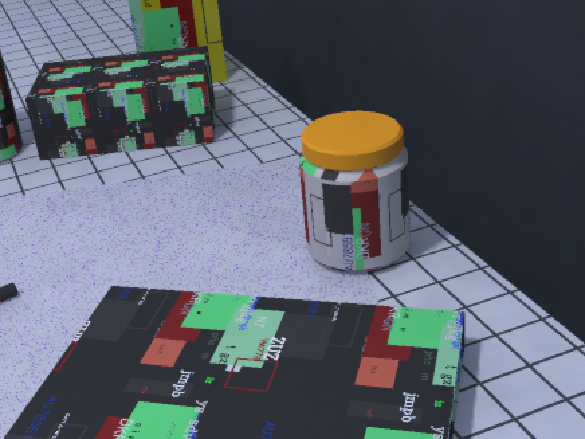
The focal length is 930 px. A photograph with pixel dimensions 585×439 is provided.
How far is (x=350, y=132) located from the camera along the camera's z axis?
0.635 metres

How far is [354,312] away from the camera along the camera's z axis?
57.2cm

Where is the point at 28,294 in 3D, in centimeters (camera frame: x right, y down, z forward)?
(-19.1, 5.5, 66.6)

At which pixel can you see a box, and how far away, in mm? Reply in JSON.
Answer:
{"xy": [122, 104], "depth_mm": 847}

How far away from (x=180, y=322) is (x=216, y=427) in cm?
10.1

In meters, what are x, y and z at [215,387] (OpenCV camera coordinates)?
(-0.043, 0.094, 0.520)

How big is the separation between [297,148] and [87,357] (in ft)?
1.151

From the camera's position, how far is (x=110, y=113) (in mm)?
850

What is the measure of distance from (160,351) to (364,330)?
12.2 cm

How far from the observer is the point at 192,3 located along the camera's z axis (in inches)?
37.88

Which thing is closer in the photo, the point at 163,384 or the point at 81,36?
the point at 163,384

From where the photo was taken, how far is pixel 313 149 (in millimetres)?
620

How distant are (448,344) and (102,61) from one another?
1.699ft

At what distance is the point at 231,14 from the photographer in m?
1.429

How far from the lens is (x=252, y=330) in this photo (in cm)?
56.3

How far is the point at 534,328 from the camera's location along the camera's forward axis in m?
0.588

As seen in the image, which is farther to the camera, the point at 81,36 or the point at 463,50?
the point at 81,36

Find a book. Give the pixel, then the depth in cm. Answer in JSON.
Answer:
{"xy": [248, 410], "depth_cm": 50.1}
